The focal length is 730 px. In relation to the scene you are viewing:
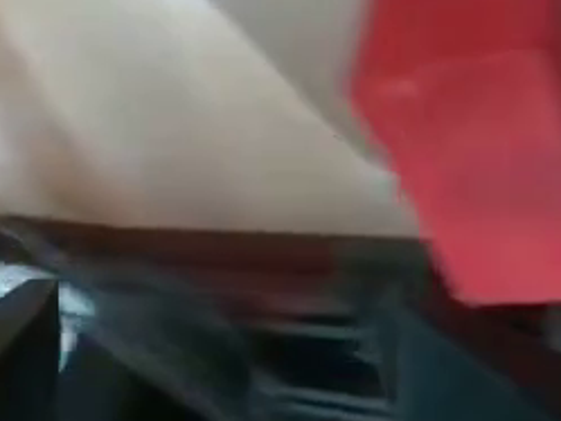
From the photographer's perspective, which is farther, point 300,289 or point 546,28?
point 300,289

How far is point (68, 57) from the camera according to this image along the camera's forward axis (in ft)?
0.58

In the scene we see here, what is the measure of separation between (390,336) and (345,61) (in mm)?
75

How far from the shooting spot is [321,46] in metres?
0.16

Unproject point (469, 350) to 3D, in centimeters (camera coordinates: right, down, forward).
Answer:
(2.0, 1.5, 8.6)

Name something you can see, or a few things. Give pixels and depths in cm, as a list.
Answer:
- red rectangular plastic block [490, 113]: 11.9 cm

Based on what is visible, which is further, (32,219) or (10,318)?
(32,219)

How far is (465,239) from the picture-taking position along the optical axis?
0.14 metres

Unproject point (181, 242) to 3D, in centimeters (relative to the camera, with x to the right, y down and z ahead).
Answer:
(-3.1, 1.0, 22.4)

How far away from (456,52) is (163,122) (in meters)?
0.09

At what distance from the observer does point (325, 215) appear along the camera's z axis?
207mm

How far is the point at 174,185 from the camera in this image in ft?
0.69

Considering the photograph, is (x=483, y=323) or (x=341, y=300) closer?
(x=483, y=323)

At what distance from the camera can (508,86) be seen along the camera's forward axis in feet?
0.38

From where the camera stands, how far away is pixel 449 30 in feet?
0.39

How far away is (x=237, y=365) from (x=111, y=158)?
7.4 centimetres

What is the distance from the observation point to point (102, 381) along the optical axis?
19.5 cm

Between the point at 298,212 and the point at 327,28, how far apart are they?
6.6 cm
